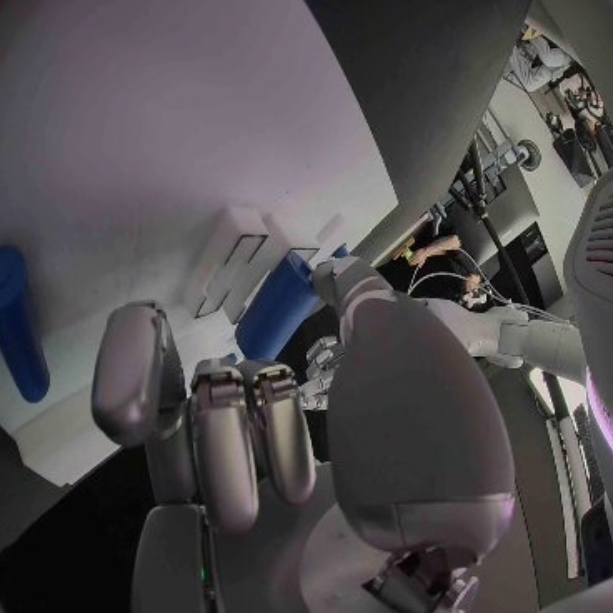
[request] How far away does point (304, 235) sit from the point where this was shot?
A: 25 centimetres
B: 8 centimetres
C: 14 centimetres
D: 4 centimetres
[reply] C
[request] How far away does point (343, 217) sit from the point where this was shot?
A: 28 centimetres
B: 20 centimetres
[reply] B
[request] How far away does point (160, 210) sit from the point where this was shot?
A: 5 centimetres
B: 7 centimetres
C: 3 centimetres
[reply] B
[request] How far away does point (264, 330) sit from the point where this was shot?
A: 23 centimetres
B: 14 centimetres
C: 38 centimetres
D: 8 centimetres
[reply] B
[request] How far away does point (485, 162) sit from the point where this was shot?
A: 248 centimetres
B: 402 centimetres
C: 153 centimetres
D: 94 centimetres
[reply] D
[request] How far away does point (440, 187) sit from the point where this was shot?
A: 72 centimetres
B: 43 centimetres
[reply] B
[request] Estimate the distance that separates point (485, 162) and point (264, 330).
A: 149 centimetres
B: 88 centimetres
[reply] A
